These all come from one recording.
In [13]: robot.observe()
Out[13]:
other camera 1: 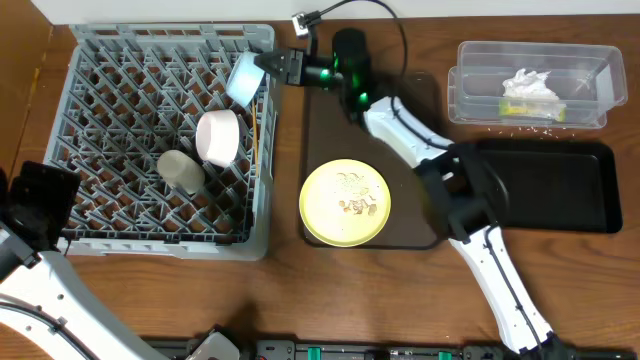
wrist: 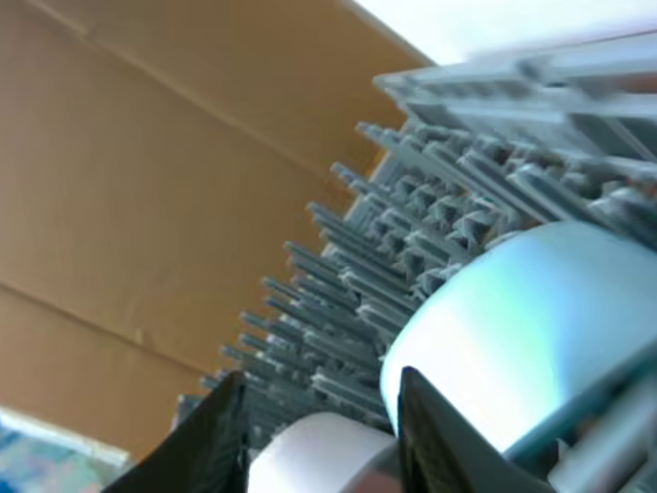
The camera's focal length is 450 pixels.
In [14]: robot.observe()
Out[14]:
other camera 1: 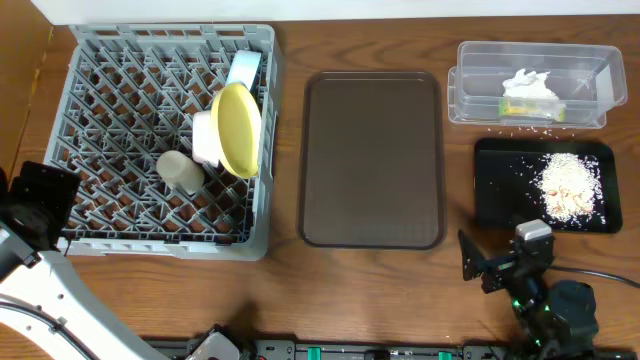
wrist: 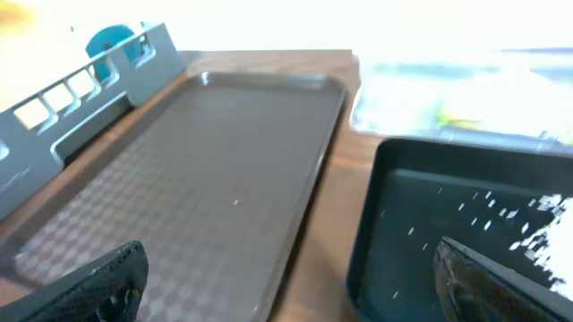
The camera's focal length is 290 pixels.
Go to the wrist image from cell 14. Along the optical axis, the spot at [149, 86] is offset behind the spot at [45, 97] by fourteen centimetres.
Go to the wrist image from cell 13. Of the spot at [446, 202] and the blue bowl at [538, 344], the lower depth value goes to the blue bowl at [538, 344].
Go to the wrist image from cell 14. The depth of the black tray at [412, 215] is twenty-seven centimetres.
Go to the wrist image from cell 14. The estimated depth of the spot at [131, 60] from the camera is fifty centimetres.
